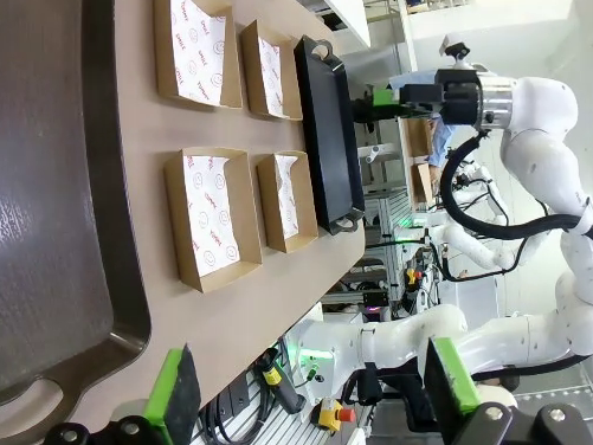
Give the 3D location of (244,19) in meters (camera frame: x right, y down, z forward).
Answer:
(-0.085, -0.319, 0.624)

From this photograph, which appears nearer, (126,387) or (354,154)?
(126,387)

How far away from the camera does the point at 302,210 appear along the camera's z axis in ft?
2.41

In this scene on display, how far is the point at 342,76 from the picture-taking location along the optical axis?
995 mm

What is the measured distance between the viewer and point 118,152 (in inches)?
12.90

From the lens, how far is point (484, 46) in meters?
3.88

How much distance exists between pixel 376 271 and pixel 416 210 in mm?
472

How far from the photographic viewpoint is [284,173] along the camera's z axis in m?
0.68

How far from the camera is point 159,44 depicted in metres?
0.42

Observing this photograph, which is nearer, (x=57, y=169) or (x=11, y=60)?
(x=11, y=60)

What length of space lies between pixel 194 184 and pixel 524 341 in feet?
2.35

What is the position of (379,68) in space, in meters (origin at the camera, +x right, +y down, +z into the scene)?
(0.824, -1.556, 4.080)

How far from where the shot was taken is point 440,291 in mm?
2959

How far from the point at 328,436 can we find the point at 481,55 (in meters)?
4.16

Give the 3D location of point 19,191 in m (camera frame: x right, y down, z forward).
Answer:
(-0.197, -0.021, 0.261)

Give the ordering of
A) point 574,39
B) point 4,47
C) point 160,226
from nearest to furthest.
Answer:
1. point 4,47
2. point 160,226
3. point 574,39

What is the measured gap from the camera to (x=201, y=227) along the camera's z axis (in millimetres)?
470

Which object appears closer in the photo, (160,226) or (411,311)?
(160,226)

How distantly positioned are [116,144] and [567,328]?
821 mm

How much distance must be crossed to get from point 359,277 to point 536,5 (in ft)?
10.64

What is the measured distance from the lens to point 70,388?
0.27m

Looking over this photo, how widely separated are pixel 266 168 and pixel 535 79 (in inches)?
17.69

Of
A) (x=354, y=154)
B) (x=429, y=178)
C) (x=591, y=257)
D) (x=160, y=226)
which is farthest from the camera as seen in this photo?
(x=429, y=178)
